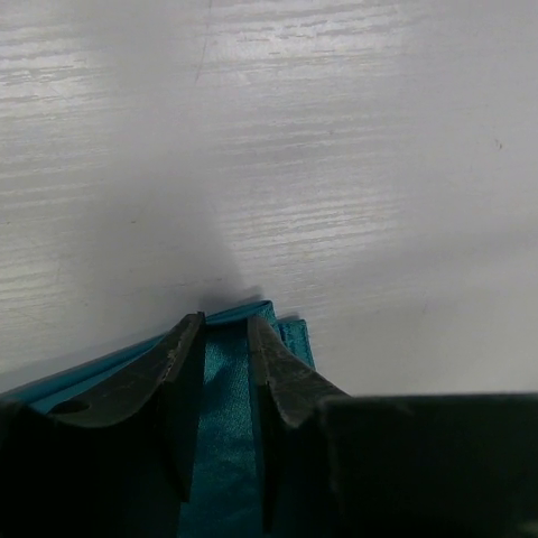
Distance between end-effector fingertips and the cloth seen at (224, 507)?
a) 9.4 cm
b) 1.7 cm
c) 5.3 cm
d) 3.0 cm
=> a
